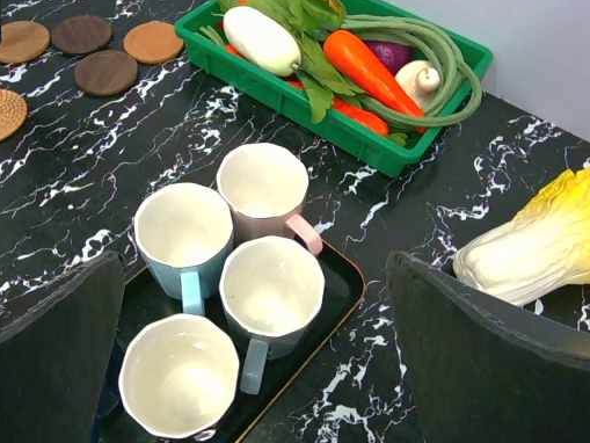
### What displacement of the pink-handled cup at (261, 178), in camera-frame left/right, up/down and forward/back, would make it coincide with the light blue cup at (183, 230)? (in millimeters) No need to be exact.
69 mm left, 49 mm down and 37 mm back.

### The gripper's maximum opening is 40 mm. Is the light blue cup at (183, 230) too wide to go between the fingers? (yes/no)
Yes.

